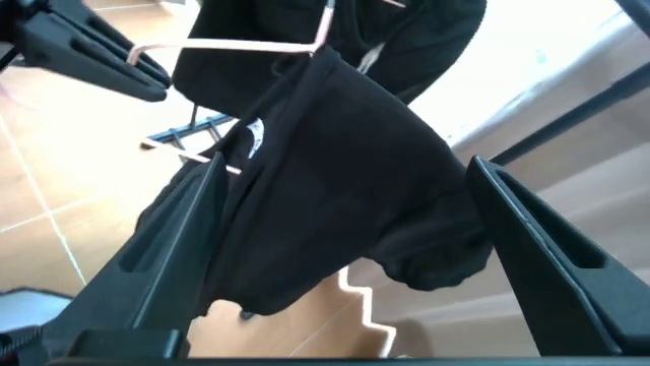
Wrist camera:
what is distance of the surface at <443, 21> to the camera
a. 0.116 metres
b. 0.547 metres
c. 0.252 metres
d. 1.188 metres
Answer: b
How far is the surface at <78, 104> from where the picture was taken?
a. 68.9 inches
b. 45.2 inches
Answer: b
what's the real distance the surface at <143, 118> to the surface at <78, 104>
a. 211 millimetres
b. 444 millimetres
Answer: a
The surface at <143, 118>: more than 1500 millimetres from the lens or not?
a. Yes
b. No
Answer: b
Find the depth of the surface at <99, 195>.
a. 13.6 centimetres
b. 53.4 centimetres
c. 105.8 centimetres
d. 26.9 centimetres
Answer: c
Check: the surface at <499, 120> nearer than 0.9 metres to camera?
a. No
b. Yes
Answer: b
